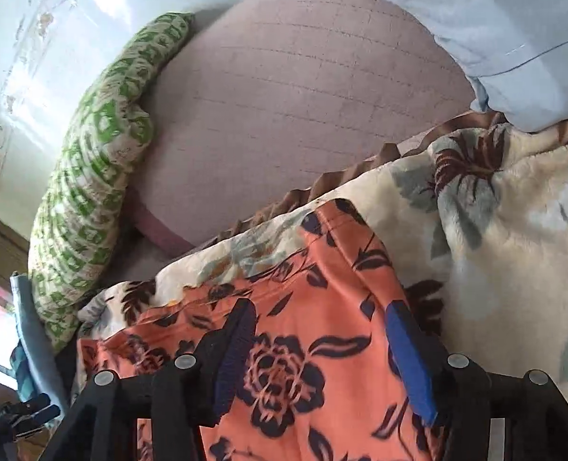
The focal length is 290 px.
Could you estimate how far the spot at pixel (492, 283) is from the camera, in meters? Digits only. 0.156
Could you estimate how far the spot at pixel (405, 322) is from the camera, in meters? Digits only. 0.092
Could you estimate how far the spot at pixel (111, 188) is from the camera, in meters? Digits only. 0.330
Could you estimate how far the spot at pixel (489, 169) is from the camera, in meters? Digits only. 0.195
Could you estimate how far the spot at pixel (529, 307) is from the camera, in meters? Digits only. 0.135
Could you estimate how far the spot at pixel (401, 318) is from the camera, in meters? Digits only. 0.095
